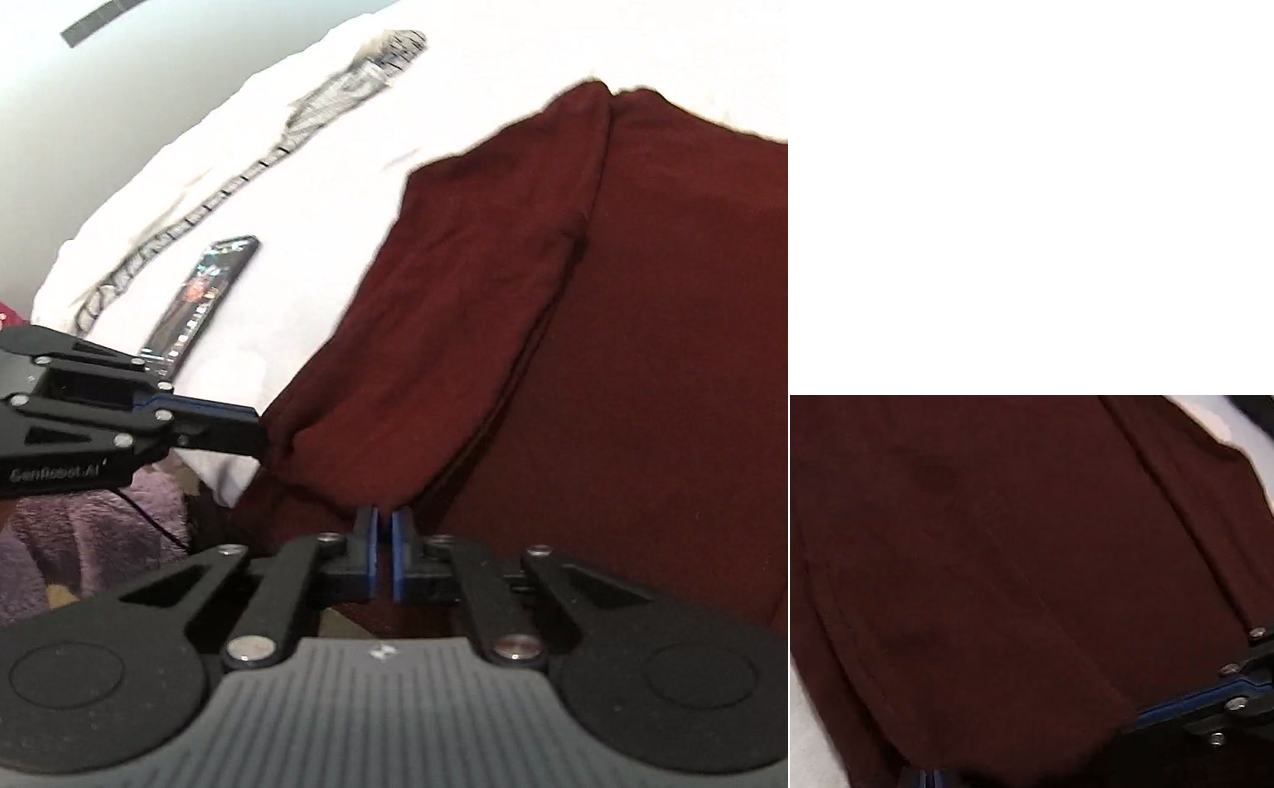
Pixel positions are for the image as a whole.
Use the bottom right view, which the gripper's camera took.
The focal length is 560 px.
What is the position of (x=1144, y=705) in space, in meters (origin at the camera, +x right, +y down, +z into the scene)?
(0.054, 0.052, 0.257)

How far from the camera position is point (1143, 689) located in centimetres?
26.3

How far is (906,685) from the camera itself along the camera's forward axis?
0.21 meters

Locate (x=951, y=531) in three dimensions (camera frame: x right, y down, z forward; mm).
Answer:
(-39, -29, 271)

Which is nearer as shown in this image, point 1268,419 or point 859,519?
point 859,519

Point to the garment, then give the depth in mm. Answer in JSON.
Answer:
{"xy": [976, 521], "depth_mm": 286}

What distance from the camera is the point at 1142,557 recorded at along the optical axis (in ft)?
1.07

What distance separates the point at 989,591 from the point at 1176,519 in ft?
0.55

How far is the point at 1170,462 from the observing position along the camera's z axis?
0.41m

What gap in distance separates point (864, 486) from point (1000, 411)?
14.1 cm

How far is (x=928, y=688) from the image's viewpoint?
0.21 metres

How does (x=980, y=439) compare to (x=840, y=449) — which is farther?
(x=980, y=439)

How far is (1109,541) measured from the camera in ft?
1.06

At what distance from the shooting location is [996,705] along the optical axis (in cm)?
21.7

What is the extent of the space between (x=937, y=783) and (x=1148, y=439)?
1.186 feet

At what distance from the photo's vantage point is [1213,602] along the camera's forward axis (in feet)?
1.07

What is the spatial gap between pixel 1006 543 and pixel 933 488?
0.159ft

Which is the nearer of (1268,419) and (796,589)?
(796,589)
